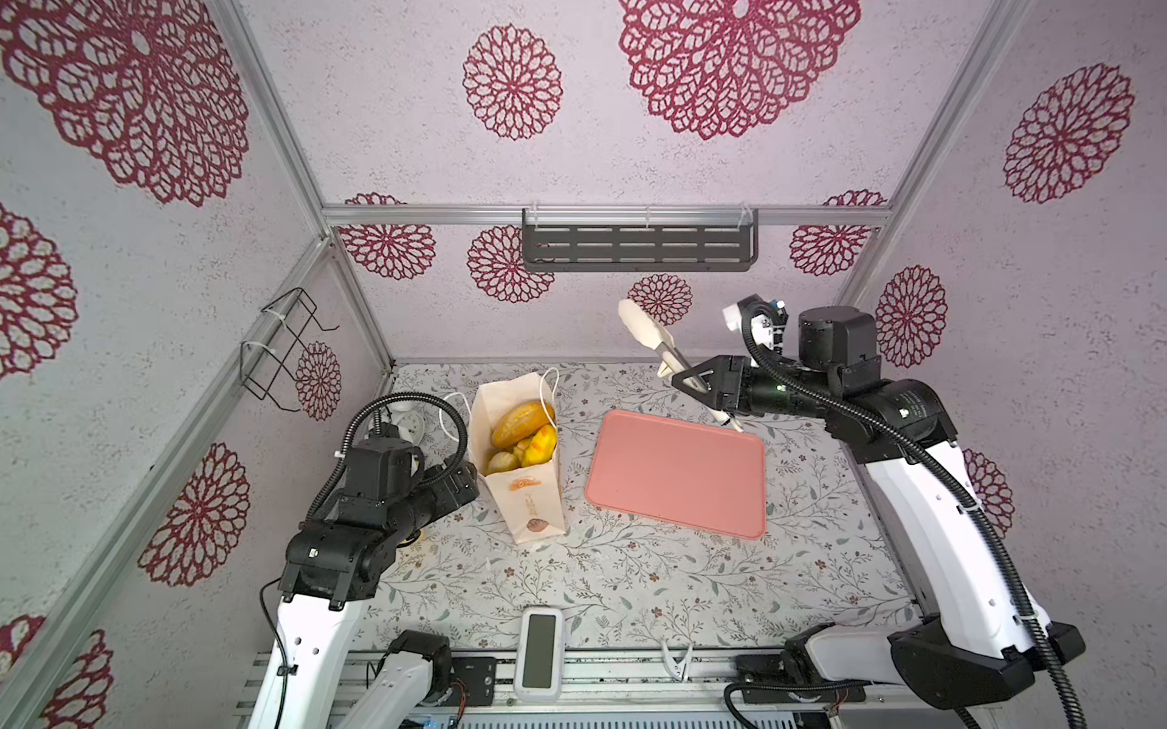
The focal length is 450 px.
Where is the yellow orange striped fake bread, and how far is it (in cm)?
(544, 443), 79.5 cm
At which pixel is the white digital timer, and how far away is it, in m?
(539, 646), 0.756 m
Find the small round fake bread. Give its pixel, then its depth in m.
(502, 461), 0.807 m
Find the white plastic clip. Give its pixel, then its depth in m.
(678, 671), 0.753 m
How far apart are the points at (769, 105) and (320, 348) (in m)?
1.006
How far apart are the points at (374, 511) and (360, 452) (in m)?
0.062
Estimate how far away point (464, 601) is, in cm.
84.8
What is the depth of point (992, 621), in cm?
37.9
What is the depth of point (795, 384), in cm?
43.5
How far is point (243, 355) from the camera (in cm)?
72.6
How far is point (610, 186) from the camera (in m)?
0.918
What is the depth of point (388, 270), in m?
1.064
